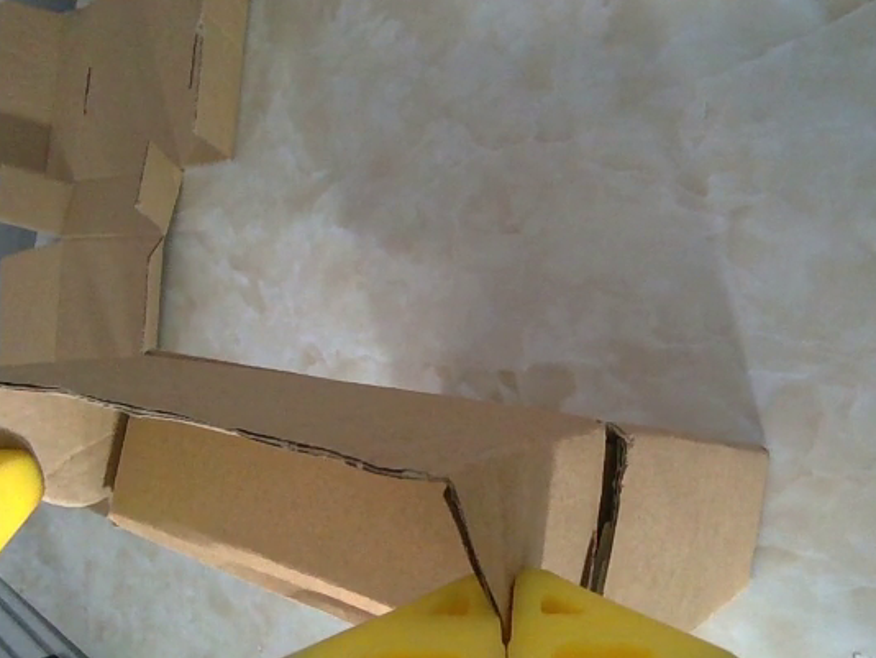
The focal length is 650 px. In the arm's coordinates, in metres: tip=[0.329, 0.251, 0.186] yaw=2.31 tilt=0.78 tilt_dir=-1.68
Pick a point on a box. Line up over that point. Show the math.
Box: at (348, 496)
Going straight down, the gripper lands at: (634, 551)
Offset right in the picture ~ -0.047 m
Offset up in the picture ~ 0.013 m
Picture right, in the arm's axes = (cos(yaw), sin(yaw)) = (cos(2.31), sin(2.31)) = (-0.674, 0.739)
Picture up, in the arm's axes = (-sin(yaw), cos(yaw)) = (-0.739, -0.674)
Move = offset right * picture right + offset up * picture up = -0.047 * (-0.674, 0.739) + 0.013 * (-0.739, -0.674) = (0.022, -0.043) m
New position = tip + move = (0.329, 0.251) + (0.022, -0.043) = (0.351, 0.208) m
Distance to move = sqrt(0.022**2 + (-0.043)**2) = 0.048 m
Lined up before moving (within 0.02 m)? 0.048 >= 0.02, so no
